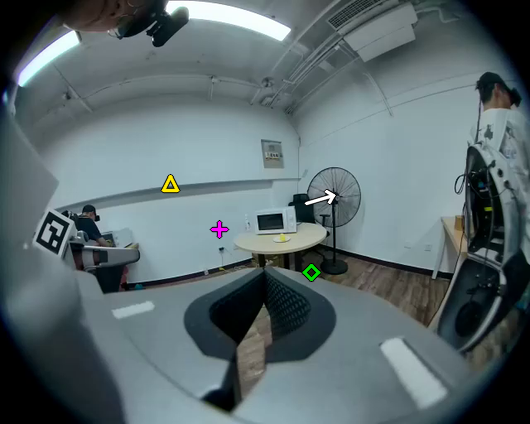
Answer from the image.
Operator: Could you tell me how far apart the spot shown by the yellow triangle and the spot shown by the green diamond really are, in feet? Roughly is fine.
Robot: 8 ft or so.
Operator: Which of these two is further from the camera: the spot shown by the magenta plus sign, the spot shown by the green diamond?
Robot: The spot shown by the magenta plus sign is further away.
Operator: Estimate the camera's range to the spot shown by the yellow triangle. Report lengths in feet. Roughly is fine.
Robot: That's 5 ft.
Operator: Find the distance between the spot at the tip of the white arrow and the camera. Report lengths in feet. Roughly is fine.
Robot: The spot at the tip of the white arrow sits about 5 ft away.
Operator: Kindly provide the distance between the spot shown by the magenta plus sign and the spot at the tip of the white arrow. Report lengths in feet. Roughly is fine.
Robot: It comes to 6 ft.
